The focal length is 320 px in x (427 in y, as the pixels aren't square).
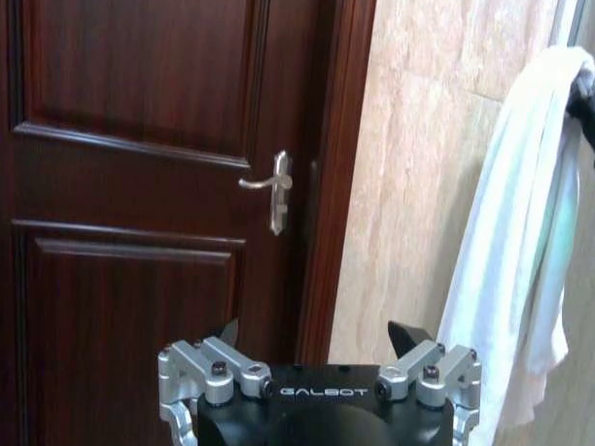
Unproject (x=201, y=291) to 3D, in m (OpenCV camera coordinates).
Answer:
(-0.229, 0.123, 0.757)

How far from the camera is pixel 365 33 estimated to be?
2.127 feet

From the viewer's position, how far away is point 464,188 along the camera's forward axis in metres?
0.81

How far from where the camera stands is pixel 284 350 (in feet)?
2.74

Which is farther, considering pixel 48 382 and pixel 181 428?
pixel 48 382

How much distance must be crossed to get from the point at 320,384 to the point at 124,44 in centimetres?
68.5

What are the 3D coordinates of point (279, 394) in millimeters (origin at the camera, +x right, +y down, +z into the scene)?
(-8, 59, 144)

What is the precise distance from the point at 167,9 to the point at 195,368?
2.153 ft

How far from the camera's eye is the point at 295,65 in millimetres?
721

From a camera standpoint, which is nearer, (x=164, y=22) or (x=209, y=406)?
(x=209, y=406)

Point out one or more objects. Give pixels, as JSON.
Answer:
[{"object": "towel", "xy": [511, 230]}]

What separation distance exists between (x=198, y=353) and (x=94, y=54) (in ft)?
2.15

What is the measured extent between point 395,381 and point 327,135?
571 mm

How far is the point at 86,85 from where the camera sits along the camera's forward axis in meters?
0.63

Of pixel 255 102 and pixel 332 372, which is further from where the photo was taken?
pixel 255 102

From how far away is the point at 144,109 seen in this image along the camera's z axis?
0.66 metres

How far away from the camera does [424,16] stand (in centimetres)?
71.1

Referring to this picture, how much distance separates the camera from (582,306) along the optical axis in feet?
3.44
